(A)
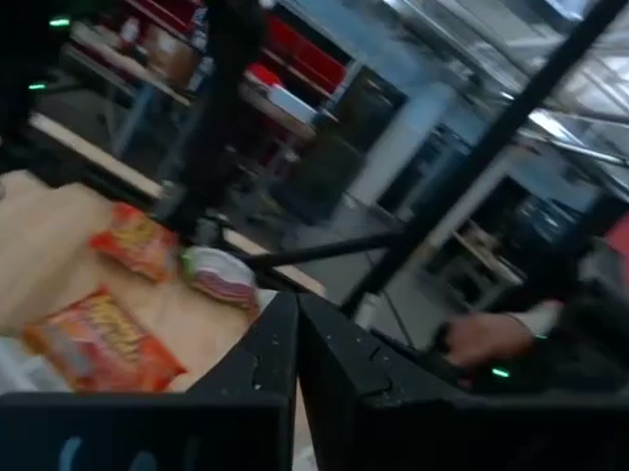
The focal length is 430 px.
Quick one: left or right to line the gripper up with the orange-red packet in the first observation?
Left
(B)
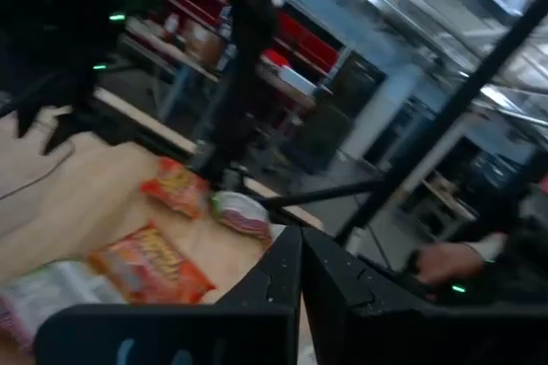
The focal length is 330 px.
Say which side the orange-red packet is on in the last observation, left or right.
Left
